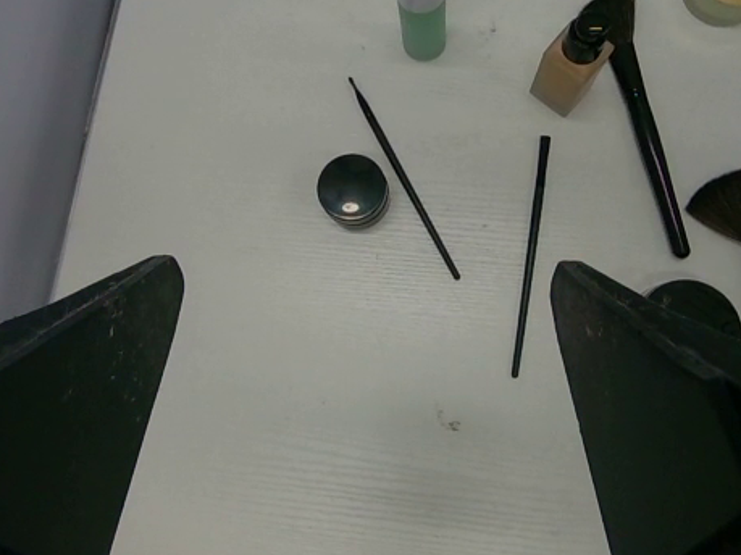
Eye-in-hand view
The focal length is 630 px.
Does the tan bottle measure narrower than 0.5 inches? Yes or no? No
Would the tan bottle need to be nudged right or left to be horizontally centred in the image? Left
